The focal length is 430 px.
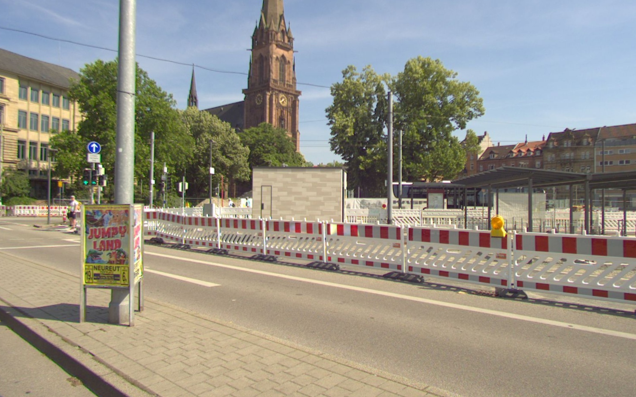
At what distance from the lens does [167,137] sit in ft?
196

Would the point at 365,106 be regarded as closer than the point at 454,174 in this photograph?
No

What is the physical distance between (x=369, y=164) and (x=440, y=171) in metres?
9.18

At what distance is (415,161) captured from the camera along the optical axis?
55.3 m

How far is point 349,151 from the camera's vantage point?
187ft

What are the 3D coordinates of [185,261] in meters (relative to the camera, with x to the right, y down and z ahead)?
(-3.33, 1.55, 10.96)

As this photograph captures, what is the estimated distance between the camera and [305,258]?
10.6 m

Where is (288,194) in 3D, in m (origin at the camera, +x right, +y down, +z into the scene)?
(-1.20, -0.18, 17.47)

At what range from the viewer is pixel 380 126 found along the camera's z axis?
56.7m

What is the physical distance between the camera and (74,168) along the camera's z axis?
2179 inches

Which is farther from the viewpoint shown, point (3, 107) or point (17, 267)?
point (3, 107)

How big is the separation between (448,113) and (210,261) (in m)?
50.0

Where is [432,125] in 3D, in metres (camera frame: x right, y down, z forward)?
(14.78, -9.20, 54.68)

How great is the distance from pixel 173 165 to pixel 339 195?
1885 inches

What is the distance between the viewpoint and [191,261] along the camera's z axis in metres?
11.0

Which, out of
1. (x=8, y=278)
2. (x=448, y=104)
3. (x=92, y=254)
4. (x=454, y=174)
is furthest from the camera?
(x=448, y=104)

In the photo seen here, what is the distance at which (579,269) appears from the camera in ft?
36.2

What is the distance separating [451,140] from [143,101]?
136ft

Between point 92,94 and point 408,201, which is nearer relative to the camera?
point 408,201

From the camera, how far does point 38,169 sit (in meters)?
67.8

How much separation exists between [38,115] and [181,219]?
66.9 m

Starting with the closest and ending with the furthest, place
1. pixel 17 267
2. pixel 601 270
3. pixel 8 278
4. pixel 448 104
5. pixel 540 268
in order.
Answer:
pixel 8 278 < pixel 17 267 < pixel 540 268 < pixel 601 270 < pixel 448 104

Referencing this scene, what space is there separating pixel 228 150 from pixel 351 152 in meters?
23.0
